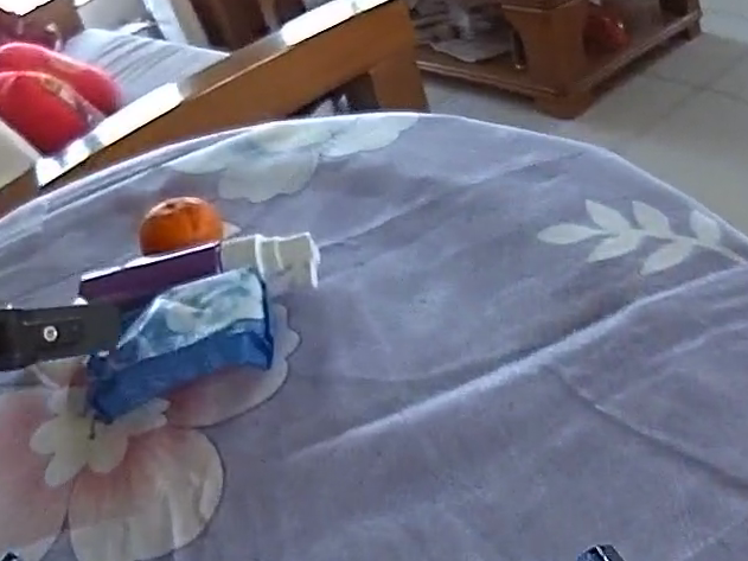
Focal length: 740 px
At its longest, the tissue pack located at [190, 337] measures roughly 7.8 centimetres.
